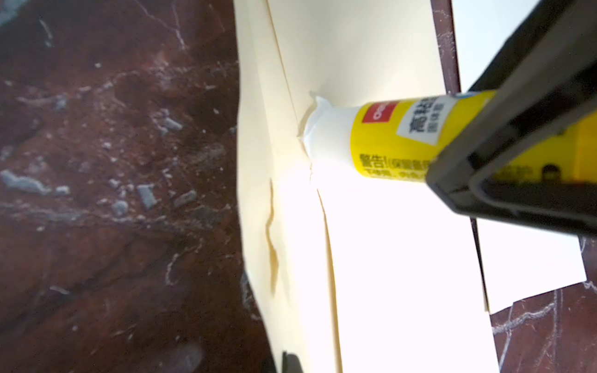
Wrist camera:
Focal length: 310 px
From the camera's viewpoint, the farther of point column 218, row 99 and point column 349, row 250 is point column 349, row 250.
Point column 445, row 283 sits 0.159m from the camera.
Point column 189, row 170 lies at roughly 0.103m from the camera.
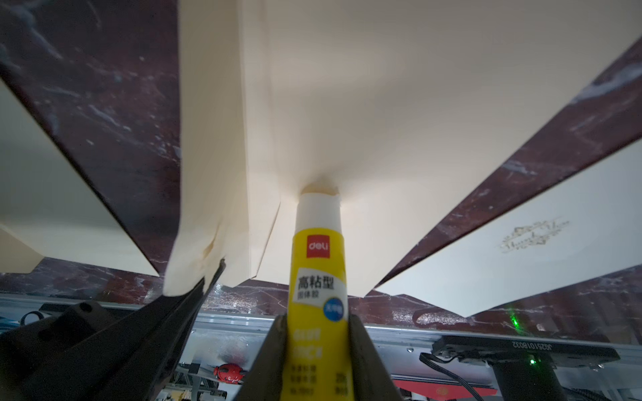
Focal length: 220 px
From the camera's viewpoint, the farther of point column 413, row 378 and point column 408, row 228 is point column 413, row 378.
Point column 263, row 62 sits 0.078m from the camera.
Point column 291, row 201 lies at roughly 0.128m from the camera.
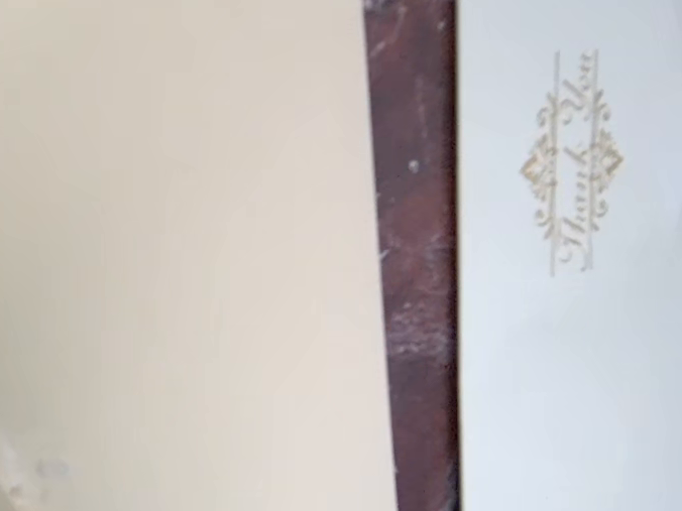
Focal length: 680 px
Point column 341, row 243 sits 0.109m from the camera.
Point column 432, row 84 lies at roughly 0.120m from the camera.
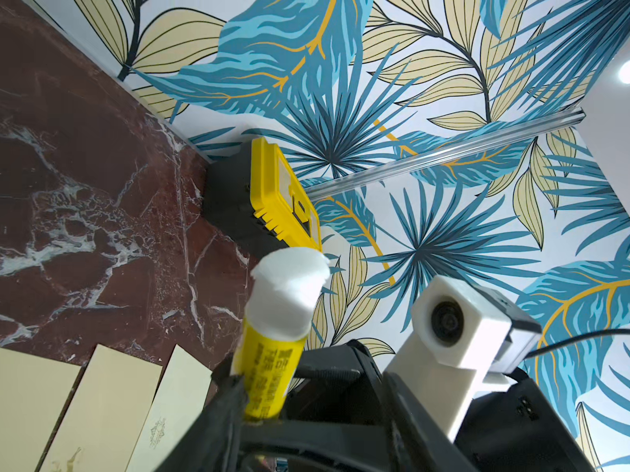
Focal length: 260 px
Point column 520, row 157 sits 0.758m from the camera.
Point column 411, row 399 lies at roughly 0.079m from the camera.
